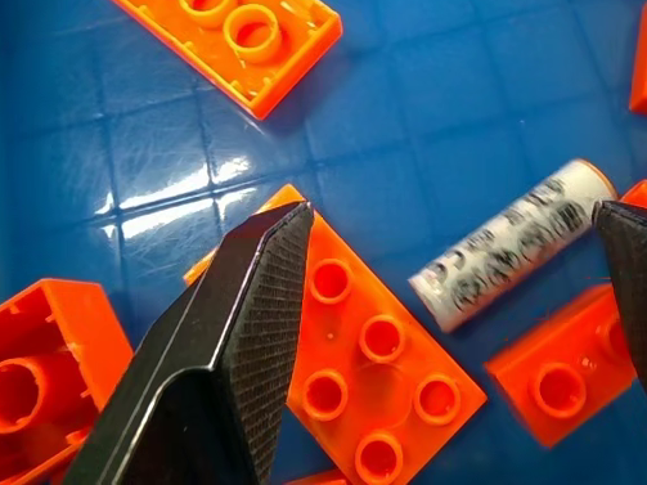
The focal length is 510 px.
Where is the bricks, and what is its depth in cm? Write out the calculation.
Position in the image: (360, 356)
Endpoints: (292, 412), (404, 308)
Apparent size = √((404 - 292)² + (412 - 308)²) = 153 px
Real size ≈ 3.1 cm
Depth = focal length × real size / apparent size = 510 × 3.1 / 153 = 10.3 cm
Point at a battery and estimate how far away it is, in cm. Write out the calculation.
Position in the image: (512, 243)
Endpoints: (427, 307), (607, 176)
Apparent size = √((607 - 427)² + (307 - 176)²) = 223 px
Real size ≈ 5.1 cm
Depth = focal length × real size / apparent size = 510 × 5.1 / 223 = 11.7 cm
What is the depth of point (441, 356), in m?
0.107
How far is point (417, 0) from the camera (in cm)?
14.4
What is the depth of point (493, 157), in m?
0.130
